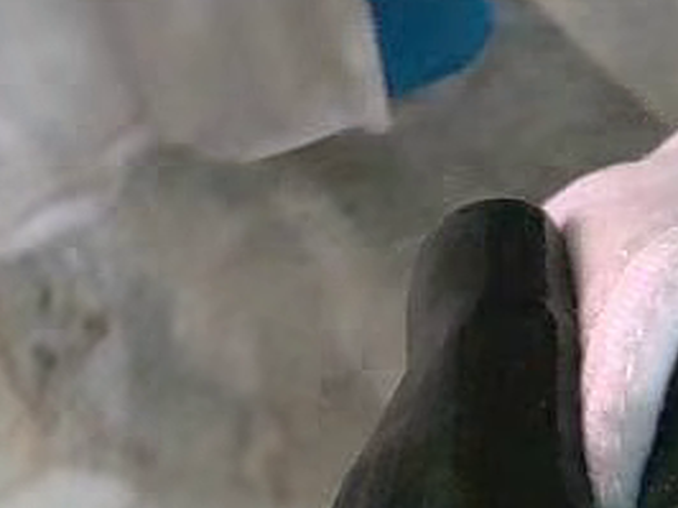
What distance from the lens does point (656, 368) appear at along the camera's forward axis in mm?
65

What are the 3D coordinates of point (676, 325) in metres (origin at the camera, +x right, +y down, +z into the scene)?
(0.023, 0.005, 0.067)

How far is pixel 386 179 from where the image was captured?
3.081 feet

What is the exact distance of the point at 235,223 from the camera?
936 millimetres

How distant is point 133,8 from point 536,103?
1.289 feet

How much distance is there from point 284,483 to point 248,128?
11.55 inches

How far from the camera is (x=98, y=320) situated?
2.976 ft

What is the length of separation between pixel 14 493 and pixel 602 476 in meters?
0.841

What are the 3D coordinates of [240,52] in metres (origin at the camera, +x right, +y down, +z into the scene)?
(-0.076, -0.161, 0.824)

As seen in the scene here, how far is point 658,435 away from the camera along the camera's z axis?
0.207 ft

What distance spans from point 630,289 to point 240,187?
89.5 cm

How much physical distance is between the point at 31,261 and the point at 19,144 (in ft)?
0.498

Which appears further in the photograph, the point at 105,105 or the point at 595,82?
the point at 595,82

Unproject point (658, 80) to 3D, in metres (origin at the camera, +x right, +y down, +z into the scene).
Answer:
(0.314, -0.171, 0.966)

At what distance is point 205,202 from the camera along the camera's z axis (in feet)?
3.122

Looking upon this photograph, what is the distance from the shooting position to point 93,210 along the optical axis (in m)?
0.934

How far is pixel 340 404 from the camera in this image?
836 millimetres

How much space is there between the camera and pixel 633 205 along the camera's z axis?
8.1cm

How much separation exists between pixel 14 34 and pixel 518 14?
1.661ft
